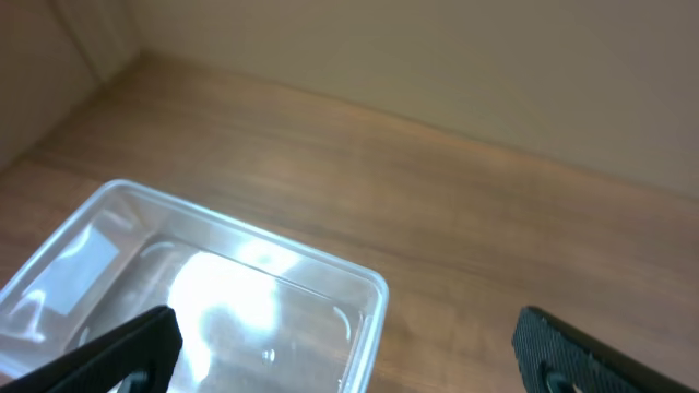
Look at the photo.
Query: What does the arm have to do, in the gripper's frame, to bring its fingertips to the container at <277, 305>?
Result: You'd move 8 cm to the left, 22 cm down and 24 cm forward.
